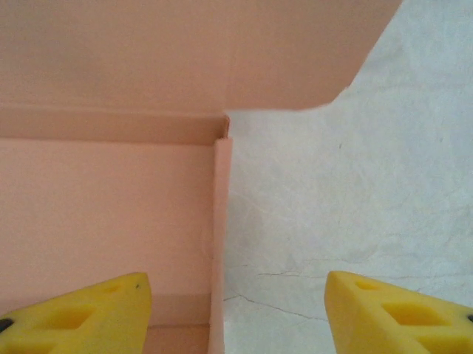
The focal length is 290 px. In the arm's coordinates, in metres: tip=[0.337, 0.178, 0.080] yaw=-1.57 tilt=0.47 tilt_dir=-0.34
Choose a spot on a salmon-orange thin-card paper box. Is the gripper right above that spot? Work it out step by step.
Salmon-orange thin-card paper box: pixel (150, 136)
Spot straight below the gripper: (216, 240)
Error right in the image ≈ -0.033 m
Error up in the image ≈ 0.055 m
Image right, in the arm's axes = (cos(yaw), sin(yaw)) = (cos(-1.57), sin(-1.57)) = (0.001, -1.000)
Image up, in the arm's axes = (-sin(yaw), cos(yaw)) = (1.000, 0.001)
Move = error right × image right + error up × image up = -0.033 × (0.001, -1.000) + 0.055 × (1.000, 0.001) = (0.055, 0.033) m
Goal = tip + move = (0.337, 0.178) + (0.055, 0.033) = (0.392, 0.211) m
Distance to move = √(0.055² + 0.033²) = 0.064 m
Lined up (within 0.02 m)? 0.064 ≥ 0.02, so no
